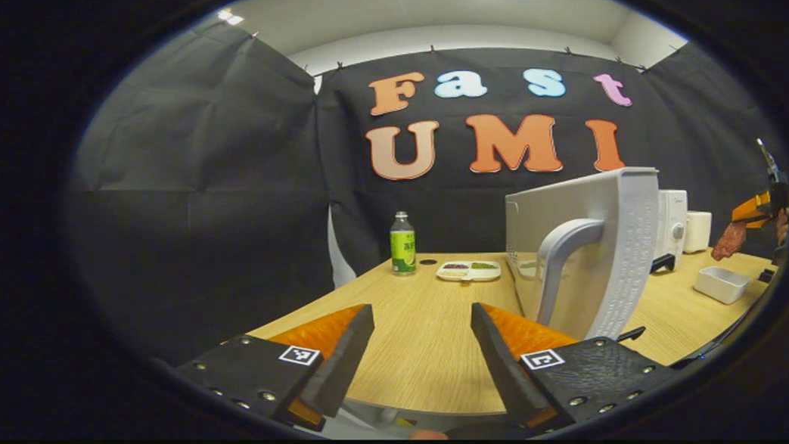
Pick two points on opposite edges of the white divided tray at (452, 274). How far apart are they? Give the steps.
True size ~ 17.4 cm
Edge pixels: (437, 270), (501, 270)
Apparent size = 501 - 437 = 64 px
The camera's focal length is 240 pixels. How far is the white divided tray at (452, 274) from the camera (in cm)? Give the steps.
Distance from the camera = focal length * true size / apparent size = 240 * 17.4 / 64 = 65.2 cm
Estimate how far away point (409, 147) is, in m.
0.952
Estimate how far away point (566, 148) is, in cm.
76.1
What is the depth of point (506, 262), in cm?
71.0
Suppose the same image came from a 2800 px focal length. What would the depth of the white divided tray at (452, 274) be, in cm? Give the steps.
Distance from the camera = focal length * true size / apparent size = 2800 * 17.4 / 64 = 761.2 cm
